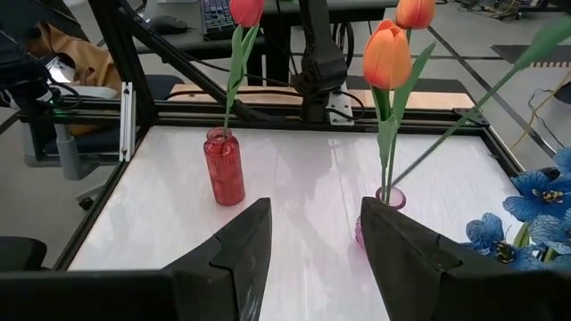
how long is the orange tulip seen at (387, 65)
Give it in centimeters. Tell me briefly. Answer: 4.6 cm or so.
What width must the gripper clear to close on the orange tulip seen at (387, 65)? Give it in centimeters. Answer in a sentence. Answer: I'd say 3.0 cm.
Which of the red vase seen at (220, 147) or the orange tulip seen at (387, 65) is the shorter distance from the camera? Tell me briefly. Answer: The orange tulip, by the look of it.
3 cm of clearance, enough for the red vase seen at (220, 147)? Answer yes or no. Answer: No
